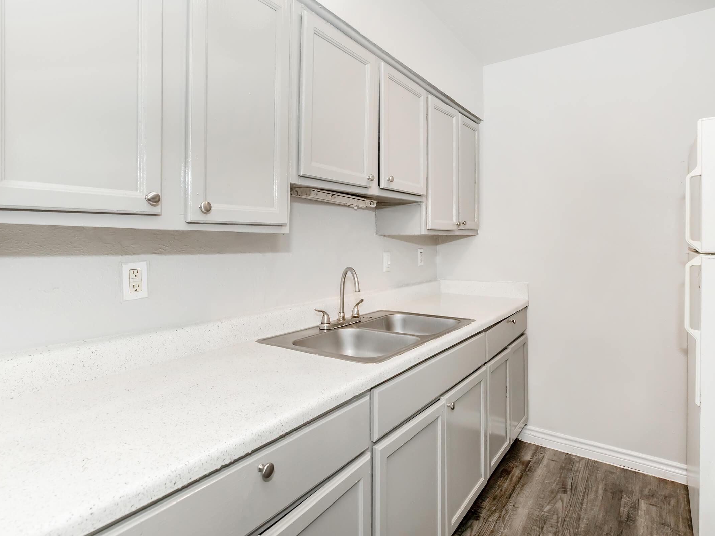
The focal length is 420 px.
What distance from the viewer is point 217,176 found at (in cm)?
117

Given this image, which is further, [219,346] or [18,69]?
[219,346]

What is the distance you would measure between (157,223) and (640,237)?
8.19 feet

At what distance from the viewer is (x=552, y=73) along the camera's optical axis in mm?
2648

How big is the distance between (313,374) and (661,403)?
222cm

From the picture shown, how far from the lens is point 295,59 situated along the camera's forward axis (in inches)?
55.8

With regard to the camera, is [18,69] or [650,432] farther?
[650,432]

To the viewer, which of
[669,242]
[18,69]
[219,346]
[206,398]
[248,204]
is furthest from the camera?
[669,242]

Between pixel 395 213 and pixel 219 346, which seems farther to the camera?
pixel 395 213

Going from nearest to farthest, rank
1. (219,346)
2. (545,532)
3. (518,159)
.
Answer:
(219,346) → (545,532) → (518,159)

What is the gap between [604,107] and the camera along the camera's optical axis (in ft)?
8.18

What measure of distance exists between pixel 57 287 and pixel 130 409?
431 millimetres

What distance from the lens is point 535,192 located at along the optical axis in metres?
2.72

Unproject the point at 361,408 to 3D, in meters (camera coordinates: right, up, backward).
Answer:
(0.01, -0.39, -1.17)

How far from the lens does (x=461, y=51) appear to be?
255cm

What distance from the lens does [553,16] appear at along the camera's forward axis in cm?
228

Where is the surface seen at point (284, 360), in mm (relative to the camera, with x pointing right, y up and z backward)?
(-232, -293, -1332)

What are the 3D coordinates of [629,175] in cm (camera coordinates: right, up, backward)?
(155, 53, -244)

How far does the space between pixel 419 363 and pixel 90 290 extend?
3.42ft

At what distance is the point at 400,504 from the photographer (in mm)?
1352

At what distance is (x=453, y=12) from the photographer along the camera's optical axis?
224 centimetres

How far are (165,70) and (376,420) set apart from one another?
1.09 meters

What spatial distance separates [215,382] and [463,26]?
7.54ft
